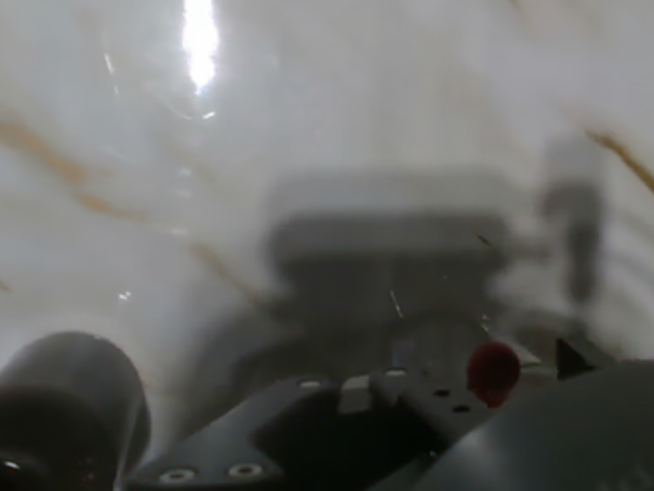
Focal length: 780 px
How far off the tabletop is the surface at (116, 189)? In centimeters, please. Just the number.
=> 0.0
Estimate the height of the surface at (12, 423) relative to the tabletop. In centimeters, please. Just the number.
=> 8.4
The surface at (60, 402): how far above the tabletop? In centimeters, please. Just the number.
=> 6.8
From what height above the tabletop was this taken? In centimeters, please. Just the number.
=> 31.9
